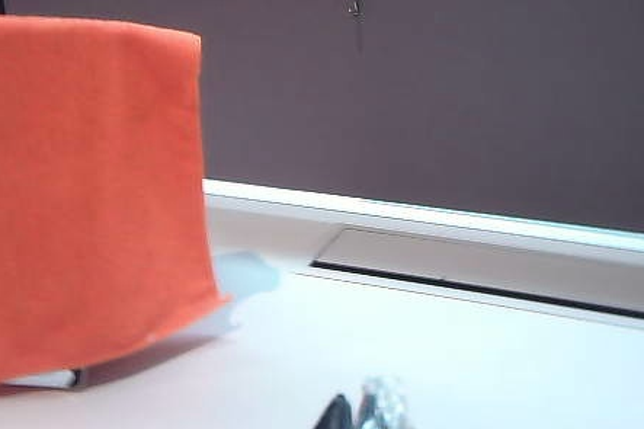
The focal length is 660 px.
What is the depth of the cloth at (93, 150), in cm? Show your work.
Physical span: about 21.8 cm
Endpoints: (93, 21), (93, 365)
Apparent span = 365 - 21 = 344 px
Distance from the camera = focal length * physical span / apparent span = 660 * 21.8 / 344 = 41.8 cm
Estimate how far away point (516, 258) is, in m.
0.623
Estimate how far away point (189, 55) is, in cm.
44.8
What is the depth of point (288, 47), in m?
0.670
